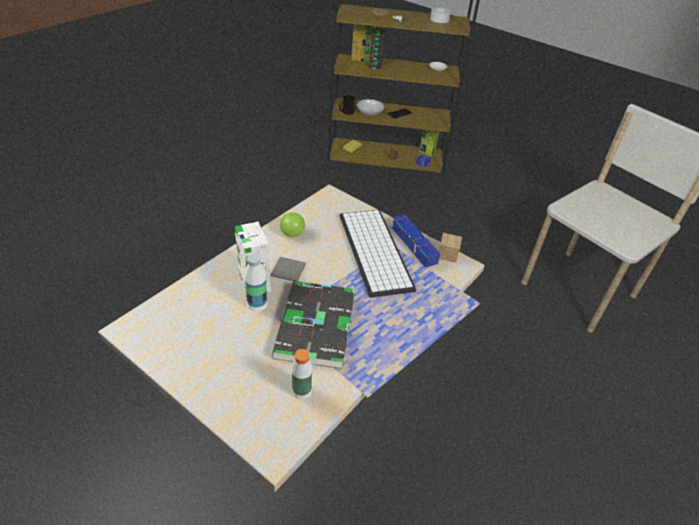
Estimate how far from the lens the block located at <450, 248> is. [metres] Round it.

1.6 metres.

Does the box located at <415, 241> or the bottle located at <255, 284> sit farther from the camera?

The box.

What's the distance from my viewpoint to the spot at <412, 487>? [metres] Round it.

1.9 metres.

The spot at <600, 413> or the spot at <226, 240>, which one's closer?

The spot at <600, 413>.

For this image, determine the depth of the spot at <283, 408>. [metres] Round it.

1.2 metres.

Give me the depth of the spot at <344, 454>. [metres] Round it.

2.0 metres.

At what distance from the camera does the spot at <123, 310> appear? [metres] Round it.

2.5 metres.

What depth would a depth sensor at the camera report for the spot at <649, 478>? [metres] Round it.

2.0 metres.

